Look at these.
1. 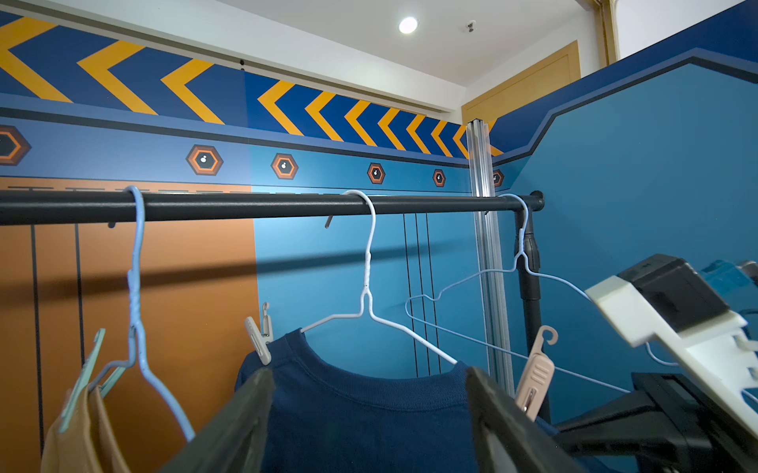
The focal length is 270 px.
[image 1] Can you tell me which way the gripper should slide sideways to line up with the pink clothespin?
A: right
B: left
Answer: A
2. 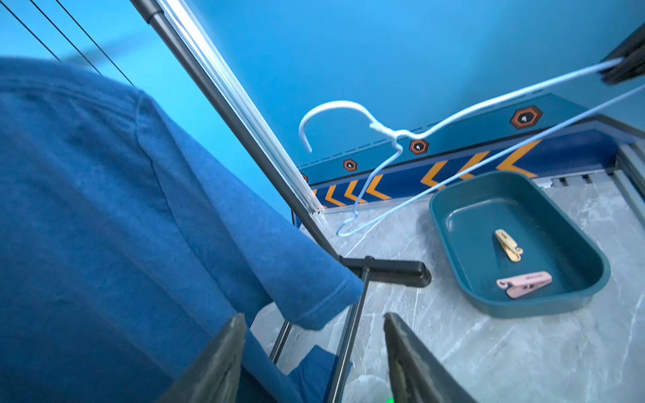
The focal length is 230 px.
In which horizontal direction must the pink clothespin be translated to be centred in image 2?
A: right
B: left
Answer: B
